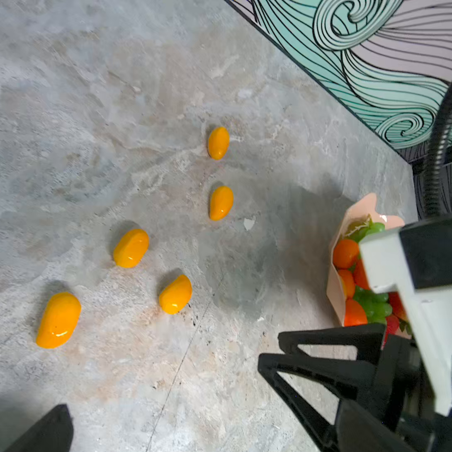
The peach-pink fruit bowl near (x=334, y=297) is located thirty-one centimetres from the end effector's fingertips.
